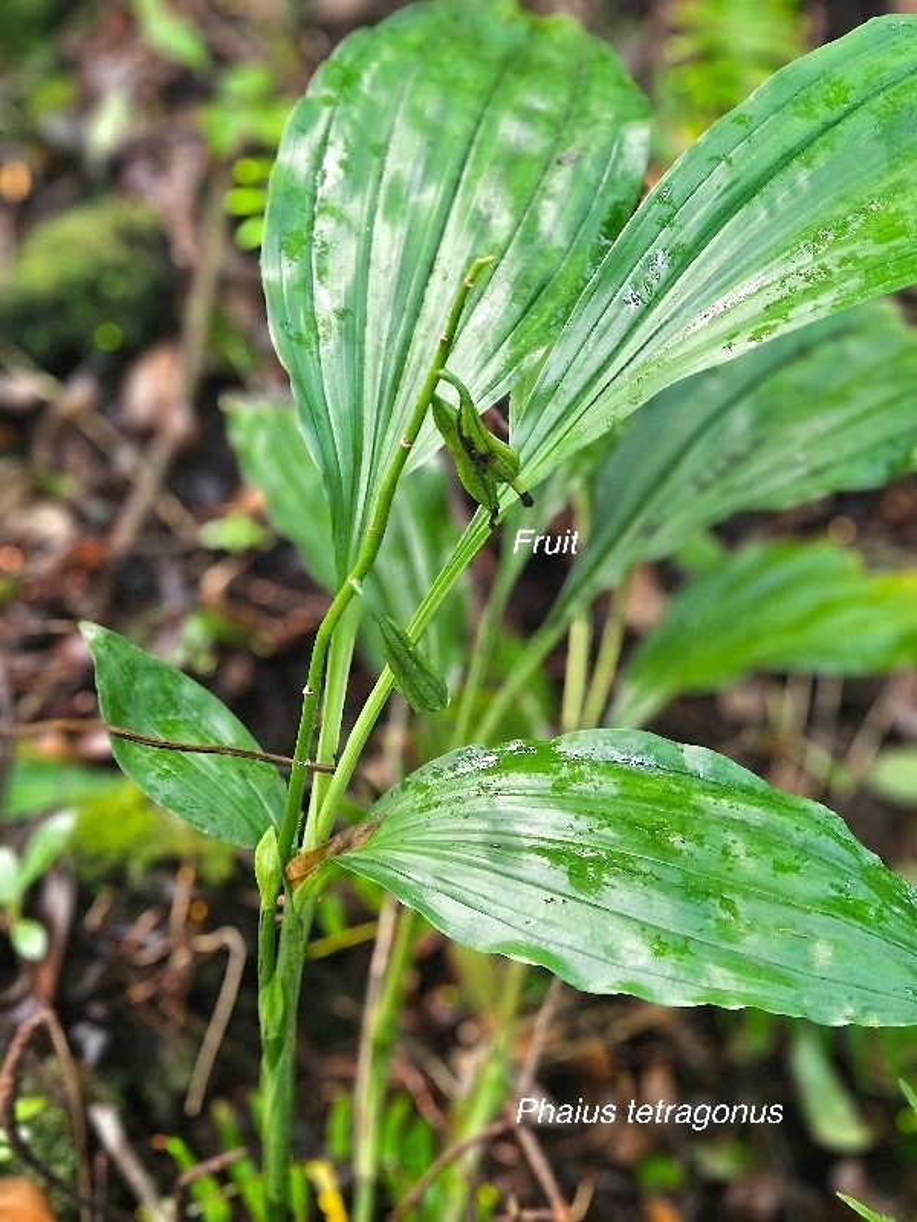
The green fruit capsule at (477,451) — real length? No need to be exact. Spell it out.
Four centimetres
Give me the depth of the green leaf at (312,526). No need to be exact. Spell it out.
Sixty-two centimetres
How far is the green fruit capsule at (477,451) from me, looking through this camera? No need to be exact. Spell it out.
Forty-one centimetres
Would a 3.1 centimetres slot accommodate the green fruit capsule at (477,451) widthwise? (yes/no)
Yes
